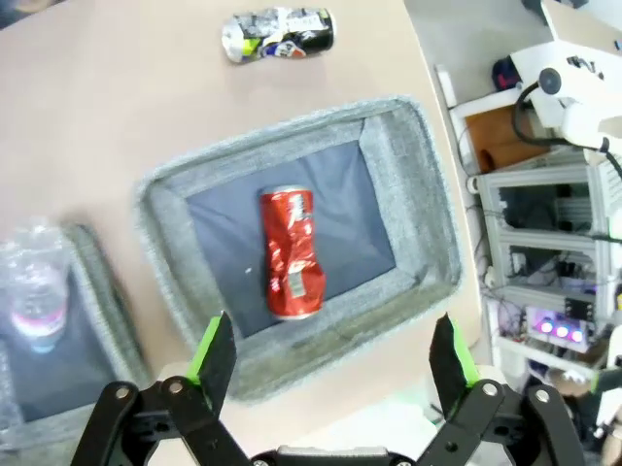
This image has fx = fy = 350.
### Camera-wise, the point at x=261, y=94 or the point at x=595, y=307, which is closer? Answer in a sentence.
The point at x=261, y=94 is closer to the camera.

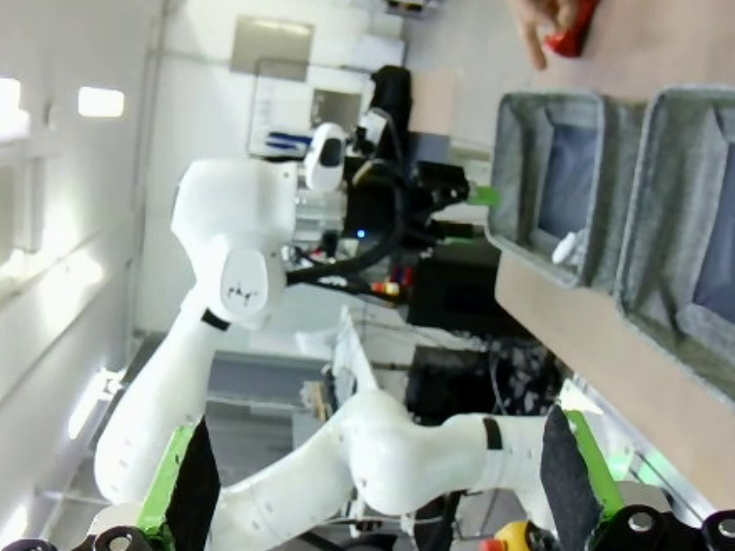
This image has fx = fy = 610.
### Camera-wise, the red can at x=582, y=15 or the point at x=10, y=192, which is closer? Answer in a sentence.
The red can at x=582, y=15 is closer to the camera.

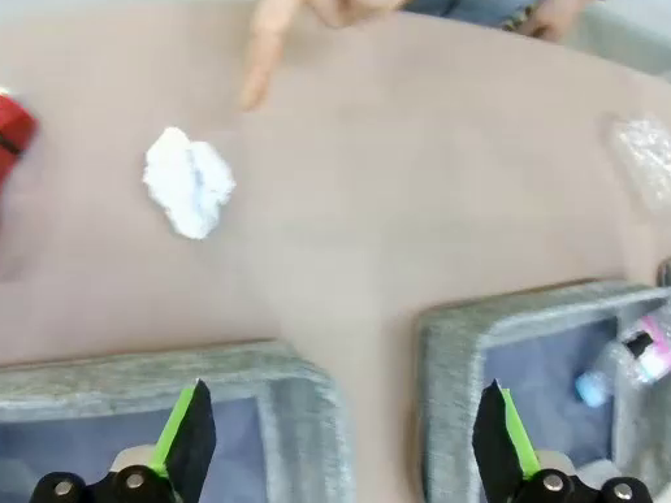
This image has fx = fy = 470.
### Camera-wise, the point at x=324, y=488 or the point at x=473, y=225, which is closer? Answer in a sentence.
The point at x=324, y=488 is closer to the camera.

